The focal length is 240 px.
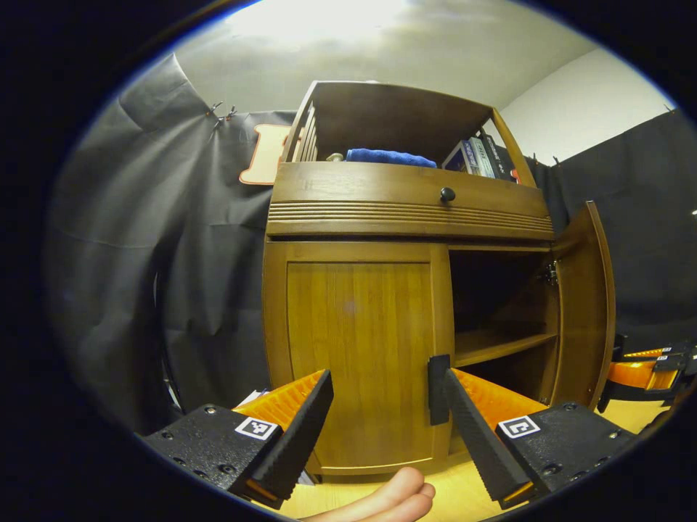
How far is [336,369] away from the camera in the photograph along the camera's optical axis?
0.909 ft

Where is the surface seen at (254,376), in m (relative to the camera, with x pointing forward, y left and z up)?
(0.582, 0.301, -0.387)

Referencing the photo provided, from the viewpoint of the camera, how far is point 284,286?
29.4cm

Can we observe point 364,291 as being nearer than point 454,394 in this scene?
No

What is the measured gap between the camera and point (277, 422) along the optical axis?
0.265 feet

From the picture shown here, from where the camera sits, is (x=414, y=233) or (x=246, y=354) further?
(x=246, y=354)

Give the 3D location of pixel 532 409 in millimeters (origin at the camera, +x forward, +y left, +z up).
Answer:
(64, -86, -86)

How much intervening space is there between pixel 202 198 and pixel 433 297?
2.489 ft

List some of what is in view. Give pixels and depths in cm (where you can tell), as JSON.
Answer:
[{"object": "shelf", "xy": [502, 344]}, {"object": "wooden shoe cabinet", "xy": [360, 333], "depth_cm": 29.0}, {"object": "round knob", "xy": [447, 194], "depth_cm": 32.1}, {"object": "blue cloth", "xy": [389, 156], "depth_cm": 38.5}]

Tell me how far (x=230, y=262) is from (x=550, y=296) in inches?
33.41

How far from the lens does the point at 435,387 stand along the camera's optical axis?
0.261 metres

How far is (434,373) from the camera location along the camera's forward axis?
26.7 cm

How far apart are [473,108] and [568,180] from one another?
700 millimetres

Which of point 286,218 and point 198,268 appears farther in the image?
point 198,268

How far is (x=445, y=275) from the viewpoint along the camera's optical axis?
1.031 feet

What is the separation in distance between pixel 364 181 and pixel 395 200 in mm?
61

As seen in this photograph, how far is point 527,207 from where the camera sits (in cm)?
35.4

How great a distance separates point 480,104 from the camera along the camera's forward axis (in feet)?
1.611
